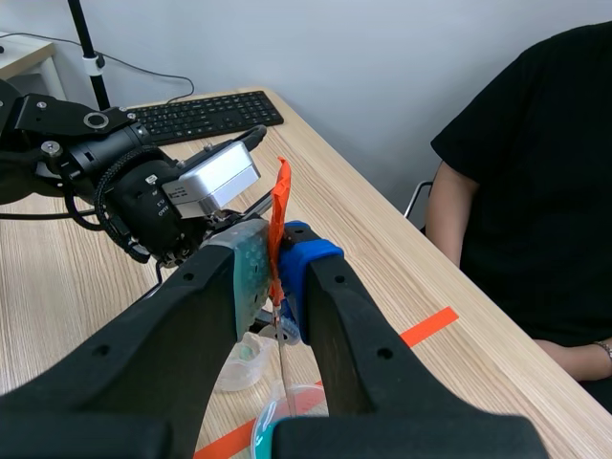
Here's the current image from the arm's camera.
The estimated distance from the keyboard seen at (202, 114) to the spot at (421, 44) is 47.0cm.
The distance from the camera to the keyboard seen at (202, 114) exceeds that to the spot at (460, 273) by 18.9cm.
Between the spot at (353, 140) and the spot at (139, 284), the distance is 63.8cm.
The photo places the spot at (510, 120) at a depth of 61.4cm.
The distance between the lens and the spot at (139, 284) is 47.8cm.
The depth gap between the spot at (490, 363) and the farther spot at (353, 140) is 48.2cm.
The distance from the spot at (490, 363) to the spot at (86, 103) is 113.1cm.
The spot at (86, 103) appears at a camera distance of 101.8cm.
